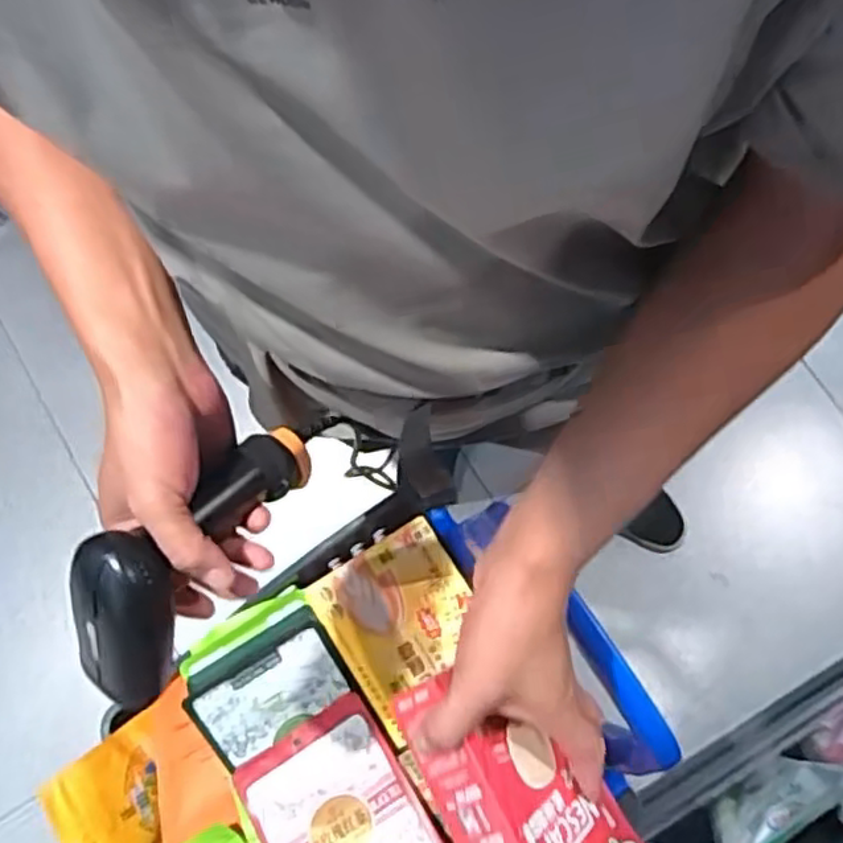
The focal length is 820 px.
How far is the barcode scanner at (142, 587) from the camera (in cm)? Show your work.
Opposite edges: (288, 429), (103, 695)
Real span ≈ 17.9 cm
Span in the image = sqrt((288 - 103)^2 + (695 - 429)^2) = 324 px
Depth = focal length * real span / span in the image = 820 * 17.9 / 324 = 45.3 cm
